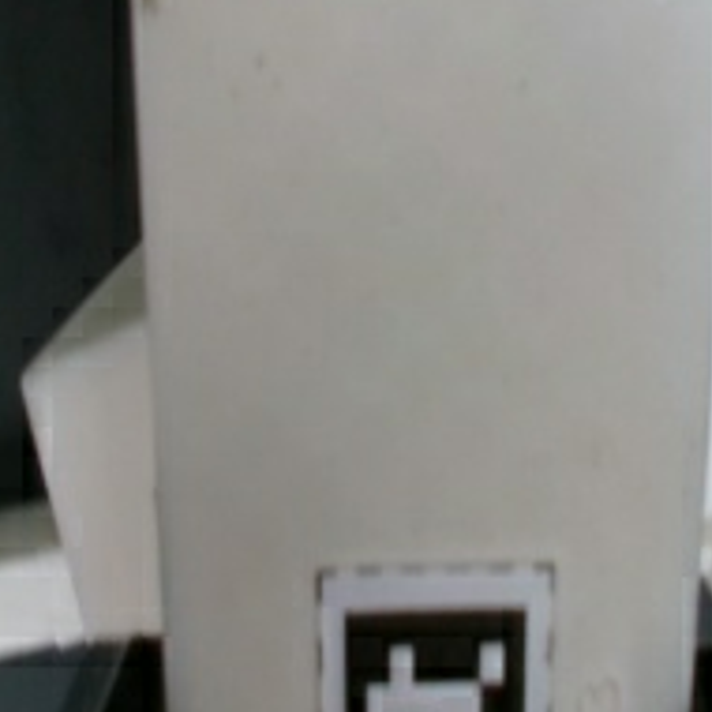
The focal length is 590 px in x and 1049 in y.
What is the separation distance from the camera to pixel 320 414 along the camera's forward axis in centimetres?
6.6

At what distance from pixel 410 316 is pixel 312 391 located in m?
0.012

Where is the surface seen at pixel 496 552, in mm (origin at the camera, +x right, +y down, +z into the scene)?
(16, 13, 67)

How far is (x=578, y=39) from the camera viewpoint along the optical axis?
0.060m

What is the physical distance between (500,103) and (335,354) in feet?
0.076

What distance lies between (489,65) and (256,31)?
2.4cm

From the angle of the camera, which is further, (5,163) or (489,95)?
(5,163)

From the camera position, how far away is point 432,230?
0.063 m

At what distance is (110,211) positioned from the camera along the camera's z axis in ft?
0.768

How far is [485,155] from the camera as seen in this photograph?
6.2cm

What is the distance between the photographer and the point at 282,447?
0.219 feet

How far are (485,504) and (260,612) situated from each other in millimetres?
27

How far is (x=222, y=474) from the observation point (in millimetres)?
67

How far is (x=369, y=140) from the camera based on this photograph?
62 millimetres

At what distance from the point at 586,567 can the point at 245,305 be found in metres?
0.042

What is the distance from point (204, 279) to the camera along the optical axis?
0.212ft

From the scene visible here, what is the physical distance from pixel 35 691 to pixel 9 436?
0.065 m

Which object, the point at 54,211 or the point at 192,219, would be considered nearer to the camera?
the point at 192,219

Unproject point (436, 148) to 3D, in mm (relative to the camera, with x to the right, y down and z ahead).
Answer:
(9, -12, 62)

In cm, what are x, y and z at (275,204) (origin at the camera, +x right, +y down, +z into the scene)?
(-0.9, -0.9, 6.3)

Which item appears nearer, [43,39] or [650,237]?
[650,237]
